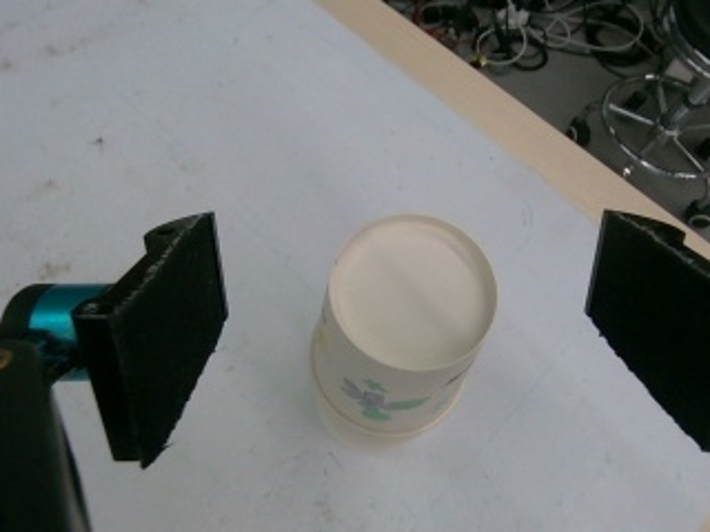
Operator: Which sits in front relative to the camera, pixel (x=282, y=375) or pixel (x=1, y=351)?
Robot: Pixel (x=1, y=351).
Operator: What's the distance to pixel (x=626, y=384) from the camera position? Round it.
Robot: 31 cm.
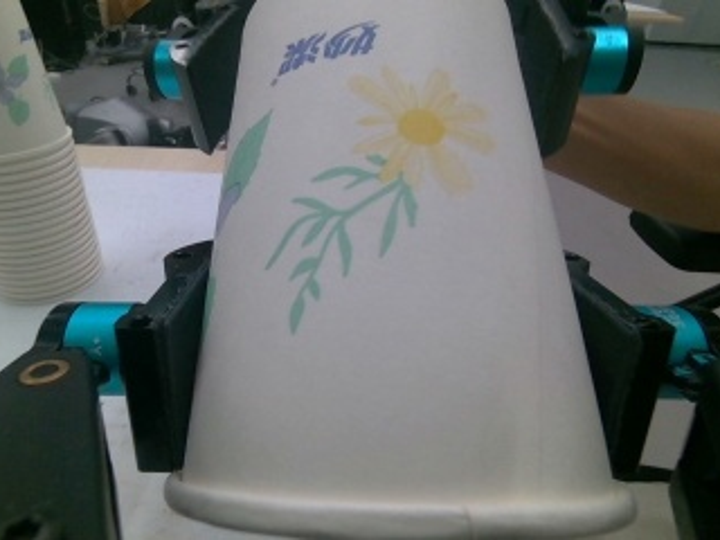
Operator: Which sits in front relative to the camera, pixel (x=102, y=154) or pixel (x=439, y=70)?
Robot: Pixel (x=439, y=70).
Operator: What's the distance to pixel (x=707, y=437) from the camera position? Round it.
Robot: 7 cm.
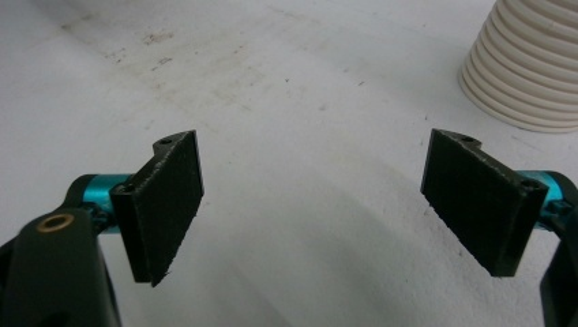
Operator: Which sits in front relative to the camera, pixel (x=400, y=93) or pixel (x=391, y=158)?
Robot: Pixel (x=391, y=158).
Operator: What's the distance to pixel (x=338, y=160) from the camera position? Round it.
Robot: 14 cm.
